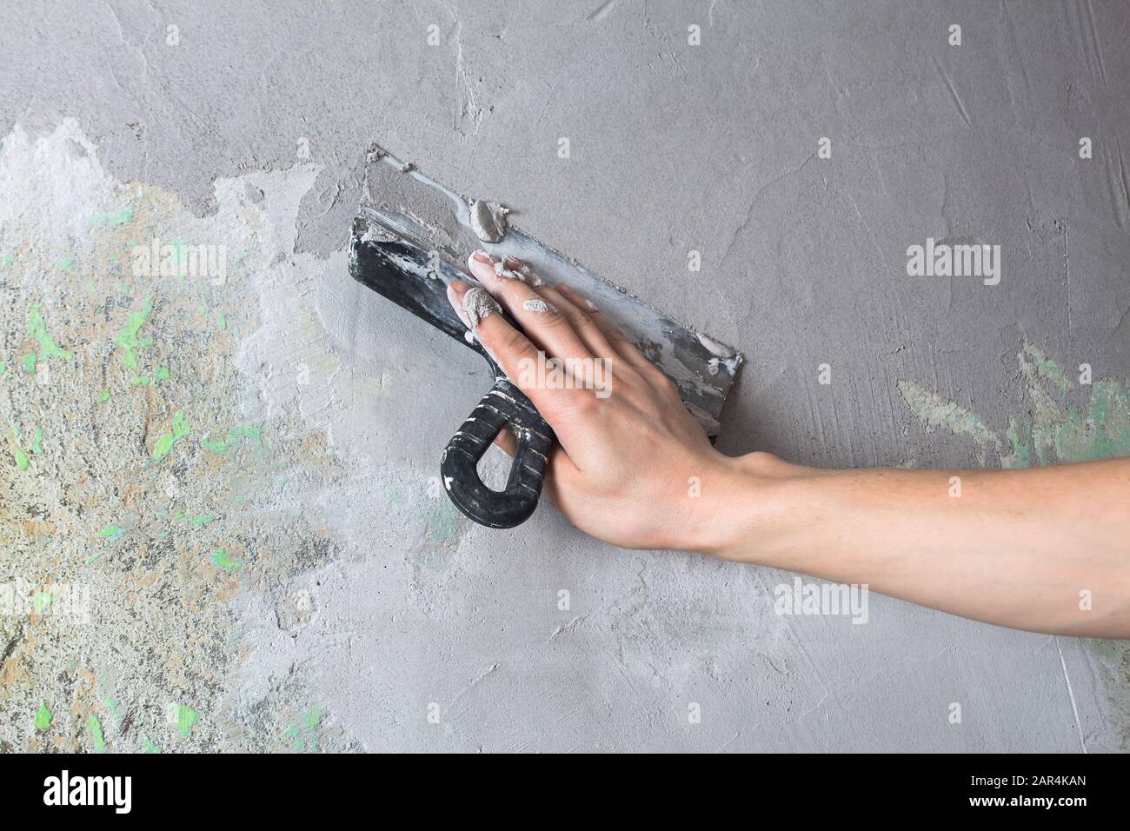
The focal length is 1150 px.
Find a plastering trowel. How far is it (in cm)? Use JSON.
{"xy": [421, 277], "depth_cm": 58.8}
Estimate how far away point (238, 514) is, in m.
0.58
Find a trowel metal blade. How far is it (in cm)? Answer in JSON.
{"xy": [455, 240], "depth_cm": 60.6}
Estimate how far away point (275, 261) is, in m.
0.60
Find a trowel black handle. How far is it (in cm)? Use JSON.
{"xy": [522, 466], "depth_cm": 56.5}
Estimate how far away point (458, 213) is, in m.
0.61
